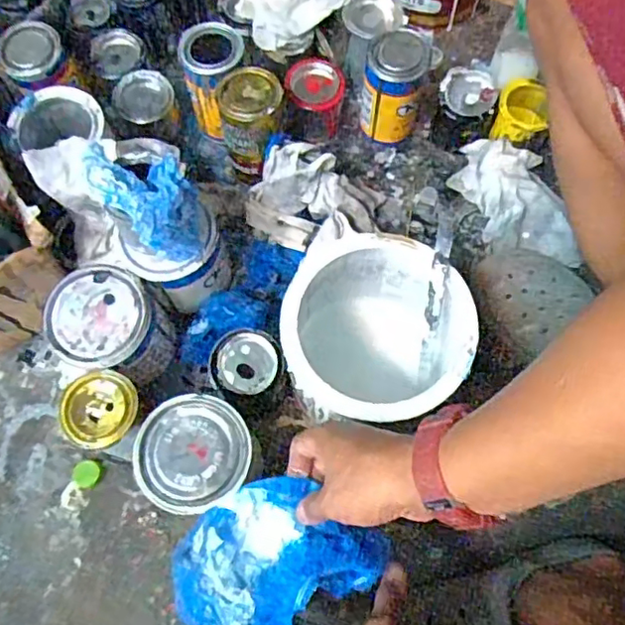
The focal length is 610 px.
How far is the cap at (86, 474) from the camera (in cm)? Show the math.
Edges: (71, 475), (101, 474)
True span ~ 3.3 cm
Span in the image = sqrt((101 - 71)**2 + (475 - 474)**2) = 30 px
Distance from the camera = focal length * true span / span in the image = 610 * 3.3 / 30 = 67.1 cm
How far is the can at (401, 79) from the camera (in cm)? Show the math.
Edges: (406, 27), (384, 144)
True span ~ 14.6 cm
Span in the image = sqrt((406 - 384)**2 + (144 - 27)**2) = 119 px
Distance from the camera = focal length * true span / span in the image = 610 * 14.6 / 119 = 74.8 cm
